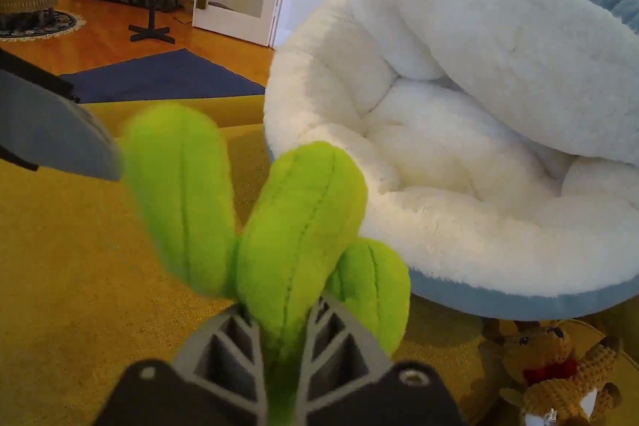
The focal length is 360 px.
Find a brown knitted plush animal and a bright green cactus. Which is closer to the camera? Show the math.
Brown knitted plush animal: pixel (569, 391), depth ≈ 26.0 cm
Bright green cactus: pixel (300, 246), depth ≈ 10.0 cm
Compare the depths: 10.0 < 26.0
Closer to the camera: bright green cactus
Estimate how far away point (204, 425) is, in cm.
6.0
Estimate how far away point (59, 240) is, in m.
0.348
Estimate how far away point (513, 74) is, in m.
0.307
